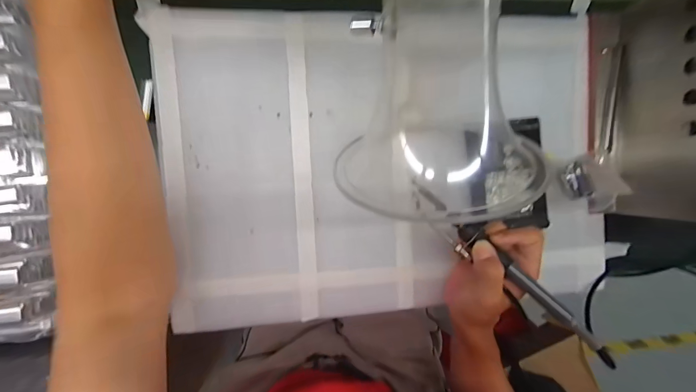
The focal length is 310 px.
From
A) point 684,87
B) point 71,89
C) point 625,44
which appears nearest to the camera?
point 71,89

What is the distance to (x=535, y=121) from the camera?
347mm

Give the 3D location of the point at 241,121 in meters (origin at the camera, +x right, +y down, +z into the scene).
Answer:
(-0.115, -0.080, 0.339)

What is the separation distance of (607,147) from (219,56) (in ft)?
1.498

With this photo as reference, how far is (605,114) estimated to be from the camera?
0.373 meters

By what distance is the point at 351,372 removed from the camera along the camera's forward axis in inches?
18.40

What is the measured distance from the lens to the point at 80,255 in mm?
211

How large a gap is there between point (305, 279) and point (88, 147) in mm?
225

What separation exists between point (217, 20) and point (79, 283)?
277 millimetres

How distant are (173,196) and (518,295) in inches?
13.95

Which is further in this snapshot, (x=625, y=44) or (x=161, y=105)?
(x=625, y=44)

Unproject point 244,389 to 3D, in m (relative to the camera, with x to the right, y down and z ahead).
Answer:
(-0.145, 0.272, 0.441)

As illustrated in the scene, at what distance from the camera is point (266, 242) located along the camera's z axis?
346mm

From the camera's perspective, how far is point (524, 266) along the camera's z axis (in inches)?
11.86

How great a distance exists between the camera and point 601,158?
376 mm

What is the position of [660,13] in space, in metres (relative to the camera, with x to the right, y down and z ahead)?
(0.327, -0.191, 0.329)

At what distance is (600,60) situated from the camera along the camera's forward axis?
0.376m

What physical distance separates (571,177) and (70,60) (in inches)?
17.98

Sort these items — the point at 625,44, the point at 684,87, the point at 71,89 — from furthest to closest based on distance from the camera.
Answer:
1. the point at 625,44
2. the point at 684,87
3. the point at 71,89

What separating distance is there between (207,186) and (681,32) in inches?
19.92

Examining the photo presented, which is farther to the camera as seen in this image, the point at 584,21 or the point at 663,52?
the point at 584,21

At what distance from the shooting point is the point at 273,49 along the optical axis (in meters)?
0.337
